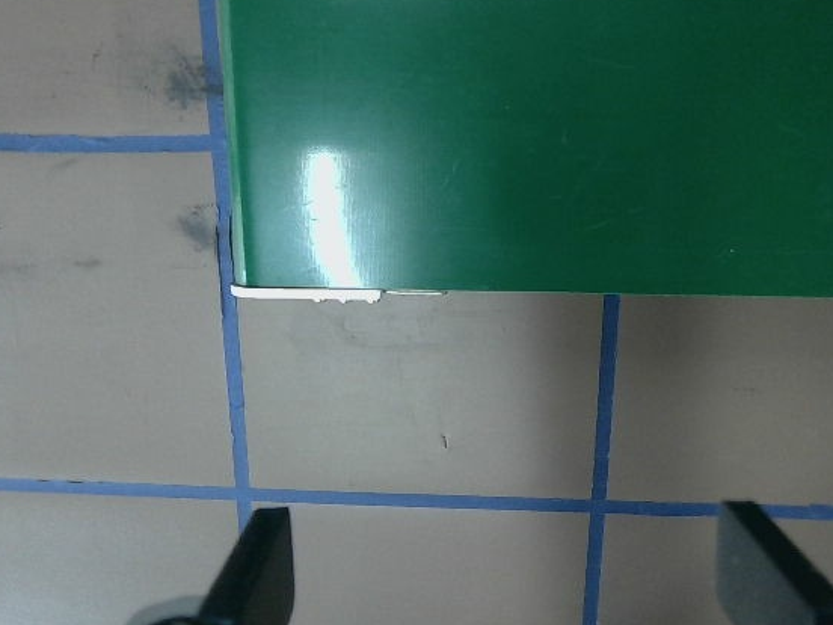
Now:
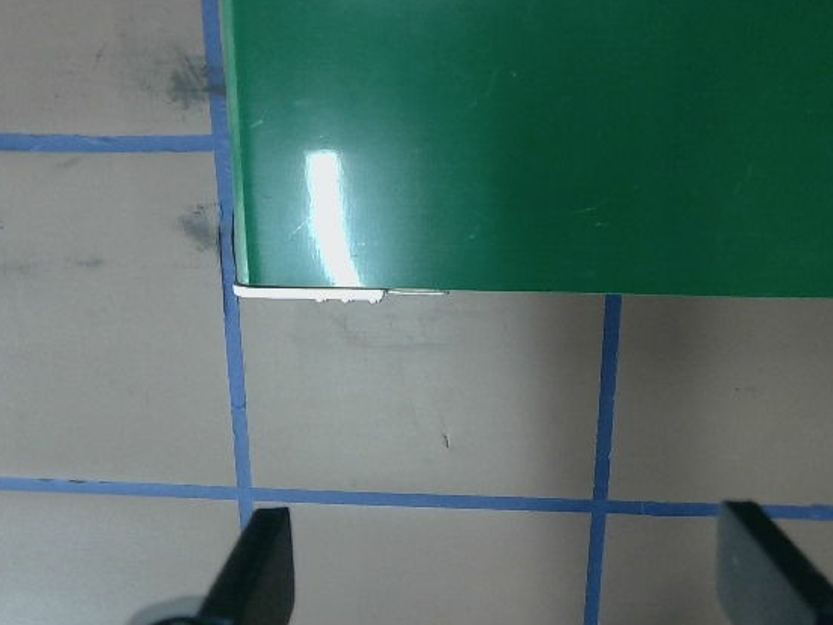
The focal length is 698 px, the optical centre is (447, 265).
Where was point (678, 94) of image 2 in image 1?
[676, 94]
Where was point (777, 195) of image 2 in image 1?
[776, 195]
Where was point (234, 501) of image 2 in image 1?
[233, 502]
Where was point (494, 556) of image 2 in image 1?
[492, 556]
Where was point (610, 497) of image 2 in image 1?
[609, 497]
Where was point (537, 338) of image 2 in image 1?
[536, 339]
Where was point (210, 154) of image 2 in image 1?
[208, 154]
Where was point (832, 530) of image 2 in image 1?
[831, 530]
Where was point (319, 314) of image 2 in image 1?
[317, 315]
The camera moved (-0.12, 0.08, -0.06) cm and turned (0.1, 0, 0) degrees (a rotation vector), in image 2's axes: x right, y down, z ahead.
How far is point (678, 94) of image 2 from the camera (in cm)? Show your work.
Match in image 1: (676, 94)
Lens distortion: small
Without the rotation = (676, 94) rotated by (-0.1, 0, 0) degrees = (676, 95)
Shift in x = 676 − 678 = -2 px, too small to triangulate
Estimated depth ≈ 34.0 cm
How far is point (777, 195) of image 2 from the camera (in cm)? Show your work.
Match in image 1: (776, 195)
Lens distortion: small
Without the rotation = (776, 195) rotated by (-0.1, 0, 0) degrees = (776, 196)
Shift in x = 776 − 777 = -1 px, too small to triangulate
Estimated depth ≈ 34.8 cm
